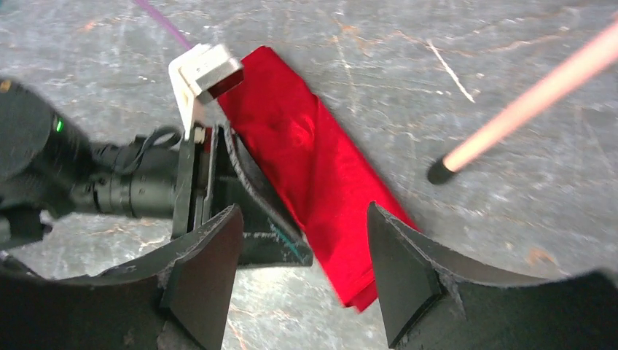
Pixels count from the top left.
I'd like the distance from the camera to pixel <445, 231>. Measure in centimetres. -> Estimated at 26.5 cm.
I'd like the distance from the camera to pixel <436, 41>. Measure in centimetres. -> Estimated at 28.2 cm.
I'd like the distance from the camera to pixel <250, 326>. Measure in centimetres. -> Estimated at 31.2 cm.
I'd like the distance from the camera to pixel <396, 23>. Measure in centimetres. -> Estimated at 29.5 cm.
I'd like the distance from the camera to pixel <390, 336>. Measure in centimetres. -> Estimated at 10.9 cm.
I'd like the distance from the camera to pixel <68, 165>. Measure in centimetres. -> Estimated at 18.4 cm.
